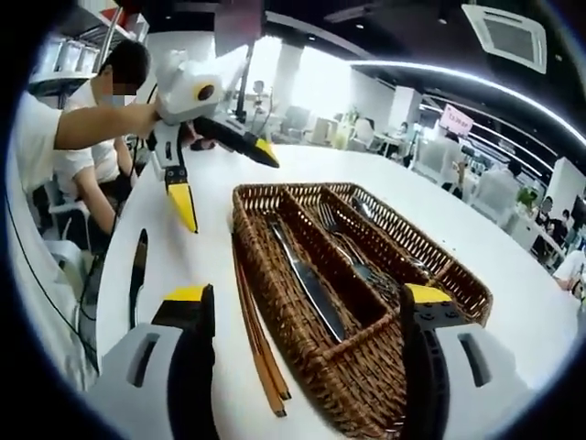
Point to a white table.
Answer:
[513,321]

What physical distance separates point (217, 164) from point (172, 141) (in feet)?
1.089

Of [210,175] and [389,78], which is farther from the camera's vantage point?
[389,78]

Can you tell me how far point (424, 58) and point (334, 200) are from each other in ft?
12.786

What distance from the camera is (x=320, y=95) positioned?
359.1 centimetres

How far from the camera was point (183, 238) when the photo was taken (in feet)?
0.763

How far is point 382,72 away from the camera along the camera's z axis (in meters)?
3.735

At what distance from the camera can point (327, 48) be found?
3146mm

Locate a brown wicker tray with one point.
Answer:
(356, 403)

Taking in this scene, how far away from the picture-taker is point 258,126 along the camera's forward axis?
230.3 centimetres

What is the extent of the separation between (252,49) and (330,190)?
2.646 ft

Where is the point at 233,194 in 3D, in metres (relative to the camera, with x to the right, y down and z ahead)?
(-0.100, -0.013, 0.268)

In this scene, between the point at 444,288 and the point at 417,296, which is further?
the point at 444,288

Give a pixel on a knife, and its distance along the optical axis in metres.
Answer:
(306,276), 0.222 metres

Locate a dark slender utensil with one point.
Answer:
(138,266)

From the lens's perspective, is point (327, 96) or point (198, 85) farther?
point (327, 96)

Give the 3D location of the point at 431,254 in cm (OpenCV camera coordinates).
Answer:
(20.6, 8.1, 25.4)

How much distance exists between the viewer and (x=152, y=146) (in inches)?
6.56

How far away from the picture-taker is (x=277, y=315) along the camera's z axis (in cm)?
14.8

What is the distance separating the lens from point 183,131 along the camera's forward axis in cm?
20.0

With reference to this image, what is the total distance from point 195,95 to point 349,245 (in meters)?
0.285
